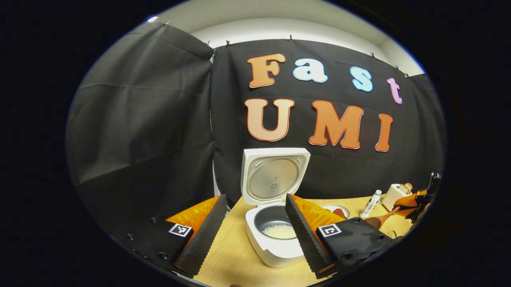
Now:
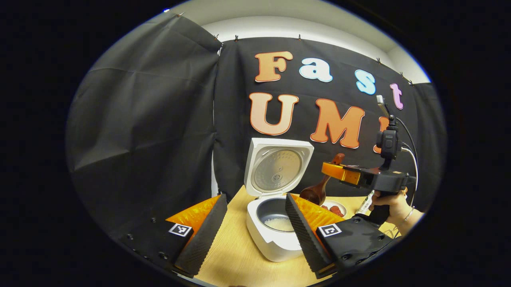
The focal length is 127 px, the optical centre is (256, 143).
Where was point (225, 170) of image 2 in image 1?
[227, 178]
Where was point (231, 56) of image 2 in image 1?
[224, 63]
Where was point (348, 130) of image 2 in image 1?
[347, 131]
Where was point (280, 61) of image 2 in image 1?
[273, 65]
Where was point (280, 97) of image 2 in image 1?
[275, 102]
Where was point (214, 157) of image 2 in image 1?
[214, 166]
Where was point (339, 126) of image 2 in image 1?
[338, 127]
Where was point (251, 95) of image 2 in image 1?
[247, 102]
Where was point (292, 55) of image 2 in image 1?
[285, 57]
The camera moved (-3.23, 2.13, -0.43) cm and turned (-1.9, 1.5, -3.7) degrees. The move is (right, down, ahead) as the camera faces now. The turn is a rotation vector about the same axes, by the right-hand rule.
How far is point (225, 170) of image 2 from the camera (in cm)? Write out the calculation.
Same point in image 1: (227, 178)
Lens distortion: too large to triangulate
Estimated depth: about 97.8 cm
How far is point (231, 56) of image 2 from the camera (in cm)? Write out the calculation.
Same point in image 1: (224, 63)
Lens distortion: too large to triangulate
Estimated depth: about 83.3 cm
